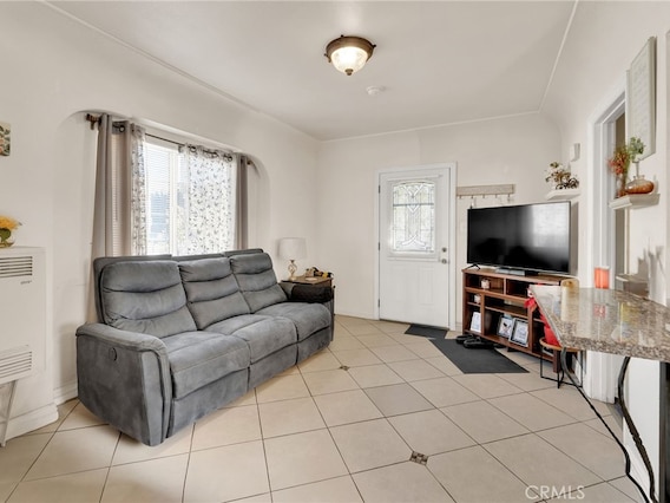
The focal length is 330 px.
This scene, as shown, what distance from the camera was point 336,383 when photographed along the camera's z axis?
9.36 feet

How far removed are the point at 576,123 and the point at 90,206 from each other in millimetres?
4200

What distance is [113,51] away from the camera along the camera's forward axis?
2.45 meters

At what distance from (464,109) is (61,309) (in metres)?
4.24

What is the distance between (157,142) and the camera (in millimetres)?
3177

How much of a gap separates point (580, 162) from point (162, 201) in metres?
3.84

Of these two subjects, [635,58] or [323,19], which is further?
[323,19]

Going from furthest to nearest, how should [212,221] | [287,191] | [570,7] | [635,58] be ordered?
[287,191]
[212,221]
[570,7]
[635,58]

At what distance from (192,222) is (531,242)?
352 centimetres

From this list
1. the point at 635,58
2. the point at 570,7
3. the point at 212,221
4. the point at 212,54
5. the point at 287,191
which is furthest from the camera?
the point at 287,191

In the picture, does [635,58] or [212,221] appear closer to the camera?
[635,58]

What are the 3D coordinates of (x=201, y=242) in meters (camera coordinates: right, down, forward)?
(-1.45, -0.10, 3.60)

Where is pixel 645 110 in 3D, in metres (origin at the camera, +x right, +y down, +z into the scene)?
(1.44, -0.65, 1.58)

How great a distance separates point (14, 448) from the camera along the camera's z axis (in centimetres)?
194

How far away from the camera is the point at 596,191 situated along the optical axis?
8.46 ft

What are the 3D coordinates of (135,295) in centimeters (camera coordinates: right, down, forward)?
(-151, 33, 250)

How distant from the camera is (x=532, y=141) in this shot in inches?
155

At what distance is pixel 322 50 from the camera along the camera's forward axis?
254 centimetres

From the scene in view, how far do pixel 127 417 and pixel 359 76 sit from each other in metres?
3.10

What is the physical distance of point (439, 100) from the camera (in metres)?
3.57

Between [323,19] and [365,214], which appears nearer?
[323,19]

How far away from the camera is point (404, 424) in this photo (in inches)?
88.3

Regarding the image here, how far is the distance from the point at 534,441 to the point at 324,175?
4128mm
